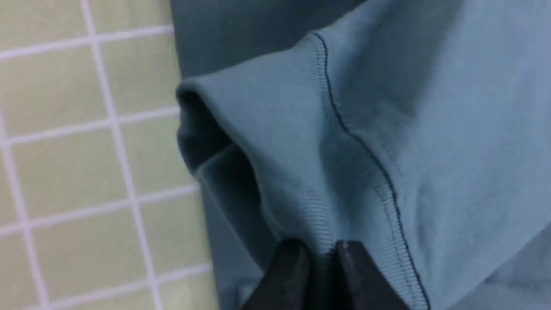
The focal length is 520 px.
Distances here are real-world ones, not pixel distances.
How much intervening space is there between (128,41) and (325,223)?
17.1 cm

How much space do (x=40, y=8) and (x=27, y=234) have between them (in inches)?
3.96

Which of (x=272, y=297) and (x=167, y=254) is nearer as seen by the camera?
(x=272, y=297)

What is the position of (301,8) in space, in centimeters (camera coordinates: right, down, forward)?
(1.2, -6.9, 24.3)

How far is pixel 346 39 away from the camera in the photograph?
16.9cm

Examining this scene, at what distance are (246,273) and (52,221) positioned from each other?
0.089m

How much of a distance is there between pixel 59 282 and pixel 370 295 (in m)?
0.190

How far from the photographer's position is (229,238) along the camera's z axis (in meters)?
0.246

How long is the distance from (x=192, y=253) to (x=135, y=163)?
0.162 feet

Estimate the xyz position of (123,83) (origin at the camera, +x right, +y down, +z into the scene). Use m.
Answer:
(-0.070, -0.033, 0.244)

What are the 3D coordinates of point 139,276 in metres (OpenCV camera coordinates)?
(-0.061, 0.055, 0.243)

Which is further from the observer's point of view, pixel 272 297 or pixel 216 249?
pixel 216 249

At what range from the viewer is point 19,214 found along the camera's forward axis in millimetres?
237

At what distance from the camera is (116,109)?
24.4cm

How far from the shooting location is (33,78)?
24.0cm

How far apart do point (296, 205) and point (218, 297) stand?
0.151 metres

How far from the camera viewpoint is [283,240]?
116mm

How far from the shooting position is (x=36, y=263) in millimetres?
238

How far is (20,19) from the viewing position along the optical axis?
240mm

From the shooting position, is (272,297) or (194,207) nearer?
(272,297)

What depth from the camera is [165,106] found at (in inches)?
9.70
